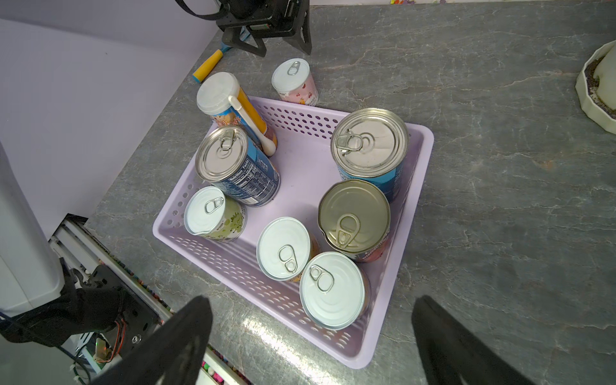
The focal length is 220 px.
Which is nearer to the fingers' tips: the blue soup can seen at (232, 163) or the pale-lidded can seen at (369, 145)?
The pale-lidded can.

